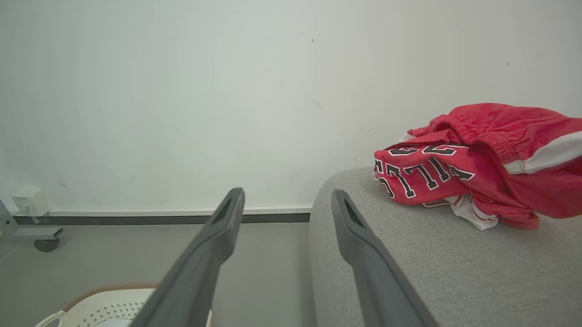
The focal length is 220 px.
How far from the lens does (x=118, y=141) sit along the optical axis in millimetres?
691

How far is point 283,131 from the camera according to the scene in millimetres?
676

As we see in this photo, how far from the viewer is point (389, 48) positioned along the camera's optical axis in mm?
568

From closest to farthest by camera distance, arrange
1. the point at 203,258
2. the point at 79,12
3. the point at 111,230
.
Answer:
the point at 203,258 → the point at 79,12 → the point at 111,230

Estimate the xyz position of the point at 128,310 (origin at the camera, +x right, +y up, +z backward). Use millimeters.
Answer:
(-353, -285, -473)

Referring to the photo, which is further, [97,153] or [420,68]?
[97,153]

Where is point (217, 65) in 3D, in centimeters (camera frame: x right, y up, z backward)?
(-19.3, 31.1, -59.1)

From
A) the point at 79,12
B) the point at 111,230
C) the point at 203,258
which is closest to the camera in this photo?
the point at 203,258

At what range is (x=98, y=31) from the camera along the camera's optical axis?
54.8cm

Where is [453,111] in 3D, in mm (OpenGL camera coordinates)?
(234, 100, -309)

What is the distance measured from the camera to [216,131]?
0.677m

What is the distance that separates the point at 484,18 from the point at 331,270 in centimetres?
72.5

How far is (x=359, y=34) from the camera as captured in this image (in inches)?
21.84

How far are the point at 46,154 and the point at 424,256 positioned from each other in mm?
1089

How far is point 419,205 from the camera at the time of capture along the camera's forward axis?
328mm

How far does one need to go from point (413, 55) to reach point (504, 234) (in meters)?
0.513

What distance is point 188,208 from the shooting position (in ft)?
2.674

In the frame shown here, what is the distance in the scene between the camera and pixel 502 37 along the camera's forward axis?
0.543 m

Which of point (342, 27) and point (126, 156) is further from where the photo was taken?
point (126, 156)

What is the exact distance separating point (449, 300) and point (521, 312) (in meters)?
0.058

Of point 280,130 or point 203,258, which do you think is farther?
point 280,130

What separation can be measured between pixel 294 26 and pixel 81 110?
666 millimetres

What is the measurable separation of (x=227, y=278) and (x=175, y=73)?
0.593 metres
